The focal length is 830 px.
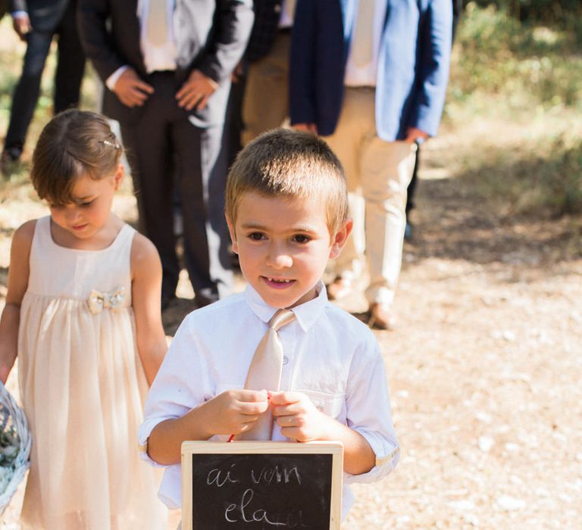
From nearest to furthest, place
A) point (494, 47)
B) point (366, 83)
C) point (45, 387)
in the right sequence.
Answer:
point (45, 387) → point (366, 83) → point (494, 47)

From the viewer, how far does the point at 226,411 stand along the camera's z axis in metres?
1.53

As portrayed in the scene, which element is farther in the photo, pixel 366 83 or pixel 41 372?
pixel 366 83

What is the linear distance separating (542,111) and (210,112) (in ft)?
20.8

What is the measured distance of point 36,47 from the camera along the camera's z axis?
255 inches

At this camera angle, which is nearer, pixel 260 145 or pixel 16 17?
pixel 260 145

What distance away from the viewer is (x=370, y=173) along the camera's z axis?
4.45 m

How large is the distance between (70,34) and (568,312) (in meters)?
4.40

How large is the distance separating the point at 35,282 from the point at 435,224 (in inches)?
187

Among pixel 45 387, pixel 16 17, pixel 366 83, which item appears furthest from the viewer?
pixel 16 17

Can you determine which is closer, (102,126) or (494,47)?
(102,126)

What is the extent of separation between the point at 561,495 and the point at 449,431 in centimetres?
58

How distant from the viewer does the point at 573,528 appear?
3008mm

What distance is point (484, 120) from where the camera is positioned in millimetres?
9531

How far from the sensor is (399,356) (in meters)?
4.37

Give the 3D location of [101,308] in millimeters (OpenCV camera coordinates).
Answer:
(-547, 126, 2393)

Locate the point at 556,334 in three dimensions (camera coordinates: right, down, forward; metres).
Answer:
(1.51, 0.39, 4.71)

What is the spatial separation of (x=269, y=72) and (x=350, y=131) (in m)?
0.92

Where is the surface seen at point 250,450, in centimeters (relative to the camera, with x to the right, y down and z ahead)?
(-8, 35, 154)

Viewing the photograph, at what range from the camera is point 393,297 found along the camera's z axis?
16.6 feet

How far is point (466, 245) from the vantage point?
6.24 metres

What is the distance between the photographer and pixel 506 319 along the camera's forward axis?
4871mm

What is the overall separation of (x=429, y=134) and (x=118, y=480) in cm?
252
